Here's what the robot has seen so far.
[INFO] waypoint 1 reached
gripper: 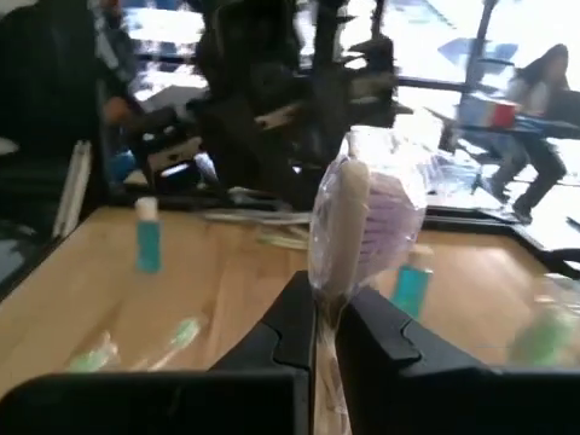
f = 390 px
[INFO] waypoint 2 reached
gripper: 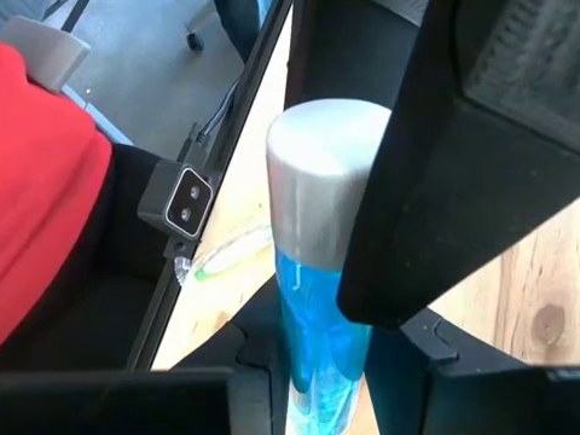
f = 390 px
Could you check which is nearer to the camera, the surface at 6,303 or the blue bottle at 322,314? the blue bottle at 322,314
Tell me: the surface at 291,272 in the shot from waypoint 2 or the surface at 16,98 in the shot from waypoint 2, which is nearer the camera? the surface at 291,272 in the shot from waypoint 2
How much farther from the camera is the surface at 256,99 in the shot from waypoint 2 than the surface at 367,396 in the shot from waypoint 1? 281 millimetres
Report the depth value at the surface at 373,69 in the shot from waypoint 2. 85 millimetres
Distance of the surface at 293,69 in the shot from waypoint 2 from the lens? 83 millimetres
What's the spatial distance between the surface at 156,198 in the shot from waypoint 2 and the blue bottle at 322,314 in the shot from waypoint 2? 230 millimetres
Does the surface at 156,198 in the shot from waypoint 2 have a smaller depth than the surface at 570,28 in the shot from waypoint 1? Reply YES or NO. YES
